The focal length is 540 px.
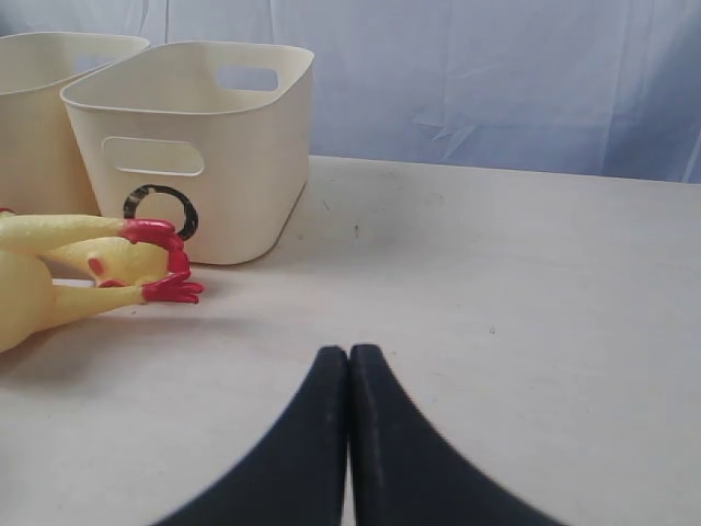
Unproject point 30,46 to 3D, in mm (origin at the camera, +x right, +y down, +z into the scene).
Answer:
(-370, -225, 632)

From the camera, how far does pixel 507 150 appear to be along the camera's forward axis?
2.690ft

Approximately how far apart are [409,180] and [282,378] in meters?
0.35

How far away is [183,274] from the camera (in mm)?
421

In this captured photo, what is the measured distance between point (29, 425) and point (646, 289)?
47.7cm

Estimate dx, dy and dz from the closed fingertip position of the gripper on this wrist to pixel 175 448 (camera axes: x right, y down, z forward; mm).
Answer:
(-102, 91, 202)

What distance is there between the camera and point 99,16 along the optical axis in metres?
0.83

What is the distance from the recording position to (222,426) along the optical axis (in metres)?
0.34

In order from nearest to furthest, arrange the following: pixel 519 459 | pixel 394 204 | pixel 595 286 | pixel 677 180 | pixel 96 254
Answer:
pixel 519 459 < pixel 96 254 < pixel 595 286 < pixel 394 204 < pixel 677 180

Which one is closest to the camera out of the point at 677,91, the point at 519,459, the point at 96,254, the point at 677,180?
the point at 519,459

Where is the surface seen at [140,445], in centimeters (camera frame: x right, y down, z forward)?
(-12.4, 12.2, 32.4)

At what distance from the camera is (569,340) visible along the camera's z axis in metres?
0.41

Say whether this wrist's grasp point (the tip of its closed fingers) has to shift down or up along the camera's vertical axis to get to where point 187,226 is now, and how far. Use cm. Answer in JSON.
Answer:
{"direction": "up", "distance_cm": 4.4}

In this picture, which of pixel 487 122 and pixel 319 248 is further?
pixel 487 122

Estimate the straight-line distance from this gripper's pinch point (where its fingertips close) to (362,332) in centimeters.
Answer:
29.6

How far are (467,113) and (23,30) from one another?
722 mm

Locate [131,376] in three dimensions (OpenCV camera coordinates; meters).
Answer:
(-0.149, 0.093, 0.371)

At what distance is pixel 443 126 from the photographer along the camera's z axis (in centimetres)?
81.5

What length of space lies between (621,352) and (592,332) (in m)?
0.03

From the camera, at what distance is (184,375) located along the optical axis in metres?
0.37

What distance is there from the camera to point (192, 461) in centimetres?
31.5

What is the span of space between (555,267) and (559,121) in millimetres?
365

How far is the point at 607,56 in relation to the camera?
72.2 centimetres

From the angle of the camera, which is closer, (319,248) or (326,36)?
(319,248)

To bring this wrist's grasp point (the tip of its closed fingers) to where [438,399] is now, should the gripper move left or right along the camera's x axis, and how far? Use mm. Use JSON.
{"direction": "right", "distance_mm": 59}

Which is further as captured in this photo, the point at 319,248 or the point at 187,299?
the point at 319,248

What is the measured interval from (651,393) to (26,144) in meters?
0.51
